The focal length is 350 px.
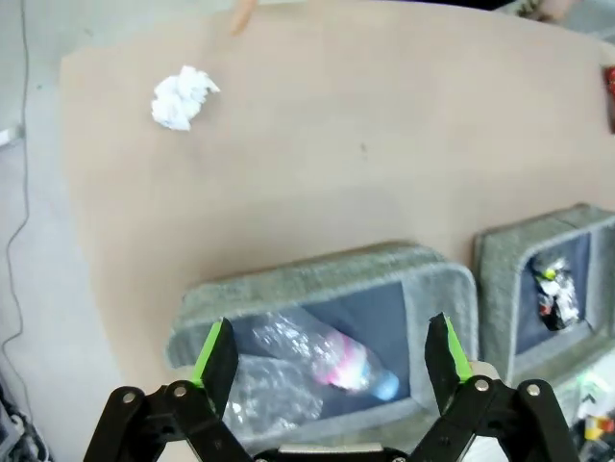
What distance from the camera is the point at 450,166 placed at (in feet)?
1.219

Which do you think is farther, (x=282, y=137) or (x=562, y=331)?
(x=562, y=331)

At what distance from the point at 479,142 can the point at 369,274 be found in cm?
22.4

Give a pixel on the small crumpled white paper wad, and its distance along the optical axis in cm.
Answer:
[184,96], 29.6 cm

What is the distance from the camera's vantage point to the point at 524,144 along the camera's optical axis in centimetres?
38.5

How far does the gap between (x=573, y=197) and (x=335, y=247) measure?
0.369 m

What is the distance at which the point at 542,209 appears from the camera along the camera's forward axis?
1.312 feet

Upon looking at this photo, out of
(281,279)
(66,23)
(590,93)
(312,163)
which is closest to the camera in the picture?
(281,279)

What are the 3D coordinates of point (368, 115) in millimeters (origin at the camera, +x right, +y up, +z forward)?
(60, 128, 350)

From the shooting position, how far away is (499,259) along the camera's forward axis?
1.095 feet

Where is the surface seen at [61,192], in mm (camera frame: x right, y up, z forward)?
(-953, 171, 1080)

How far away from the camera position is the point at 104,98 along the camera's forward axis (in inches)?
11.91

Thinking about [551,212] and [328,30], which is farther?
[551,212]

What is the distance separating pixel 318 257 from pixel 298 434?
0.221m

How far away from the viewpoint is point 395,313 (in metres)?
0.378

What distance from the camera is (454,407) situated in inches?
3.30

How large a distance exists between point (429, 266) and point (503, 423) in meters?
0.213

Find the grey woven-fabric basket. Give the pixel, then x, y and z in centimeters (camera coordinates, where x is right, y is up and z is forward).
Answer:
[317,274], at (0.6, -3.4, 31.5)

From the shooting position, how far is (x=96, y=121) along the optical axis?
1.000 feet
